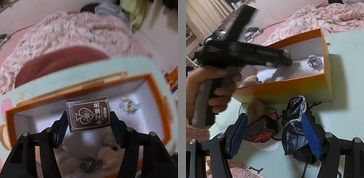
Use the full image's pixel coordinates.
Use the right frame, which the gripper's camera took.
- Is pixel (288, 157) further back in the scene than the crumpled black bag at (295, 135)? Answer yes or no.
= yes
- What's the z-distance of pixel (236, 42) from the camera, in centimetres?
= 12.8
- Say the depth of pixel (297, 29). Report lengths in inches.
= 22.3
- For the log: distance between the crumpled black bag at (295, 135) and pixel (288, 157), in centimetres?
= 5.5
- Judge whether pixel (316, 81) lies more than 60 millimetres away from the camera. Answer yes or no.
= yes
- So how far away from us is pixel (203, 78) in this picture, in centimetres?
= 12.4
